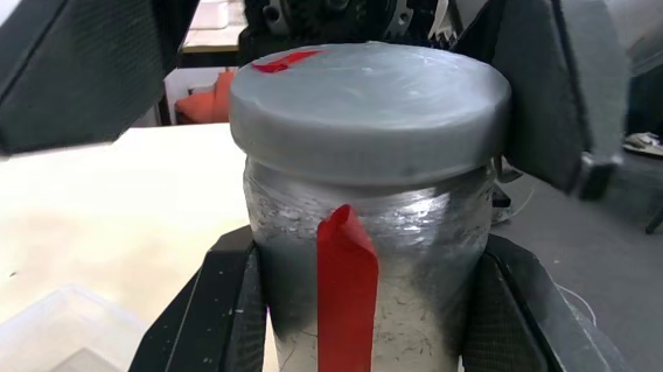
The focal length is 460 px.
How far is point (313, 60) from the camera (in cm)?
8.5
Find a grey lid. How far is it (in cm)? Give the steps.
Location: (371, 113)
Edges: (230, 114), (507, 114)
Apparent size = 507 - 230 = 277 px
True size ≈ 4.2 cm
Depth = focal length · true size / apparent size = 460 · 4.2 / 277 = 7.0 cm
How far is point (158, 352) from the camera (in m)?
0.06
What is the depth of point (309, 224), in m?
0.07
